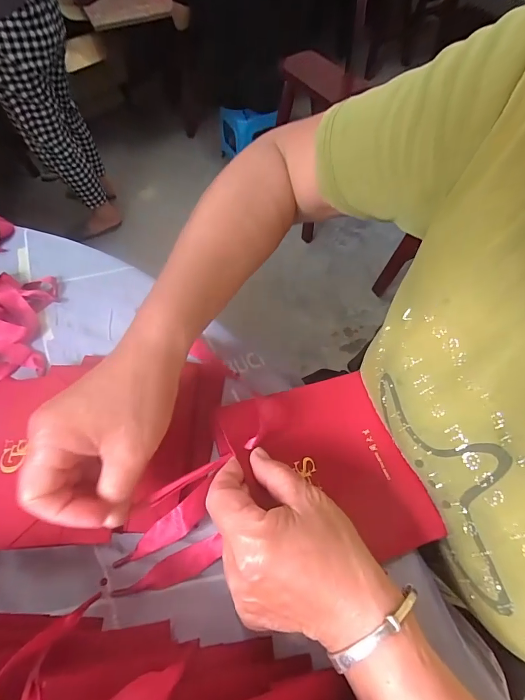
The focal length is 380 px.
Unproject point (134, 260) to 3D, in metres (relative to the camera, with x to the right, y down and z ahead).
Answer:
(-0.650, -0.451, 1.924)

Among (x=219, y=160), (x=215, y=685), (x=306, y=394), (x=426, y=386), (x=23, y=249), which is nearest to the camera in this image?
(x=215, y=685)

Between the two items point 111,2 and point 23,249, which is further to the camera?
point 111,2

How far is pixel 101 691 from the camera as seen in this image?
18.1cm

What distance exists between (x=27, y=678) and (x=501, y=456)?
0.276 m

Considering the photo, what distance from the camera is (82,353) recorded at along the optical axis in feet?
1.249

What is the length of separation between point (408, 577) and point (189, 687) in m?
0.156

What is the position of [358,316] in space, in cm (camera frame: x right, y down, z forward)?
(36.8, -12.6, 145.4)

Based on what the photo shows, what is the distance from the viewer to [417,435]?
0.886 feet

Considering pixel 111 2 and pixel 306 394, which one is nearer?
pixel 306 394

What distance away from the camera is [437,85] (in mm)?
213

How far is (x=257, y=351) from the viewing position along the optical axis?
1.561 meters

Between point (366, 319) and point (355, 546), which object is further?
point (366, 319)

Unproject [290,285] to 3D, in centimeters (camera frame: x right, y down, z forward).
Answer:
(10.9, -25.1, 147.1)

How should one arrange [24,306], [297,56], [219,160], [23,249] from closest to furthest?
[24,306]
[23,249]
[297,56]
[219,160]

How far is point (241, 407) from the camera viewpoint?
294mm

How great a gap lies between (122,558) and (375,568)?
0.183 meters

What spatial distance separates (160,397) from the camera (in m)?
0.228

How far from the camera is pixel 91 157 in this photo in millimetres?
1680

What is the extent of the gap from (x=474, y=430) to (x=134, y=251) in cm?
192.2

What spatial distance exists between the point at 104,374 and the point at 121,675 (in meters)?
0.153

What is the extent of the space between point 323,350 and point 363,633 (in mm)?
1223

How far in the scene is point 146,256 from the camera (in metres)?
1.942
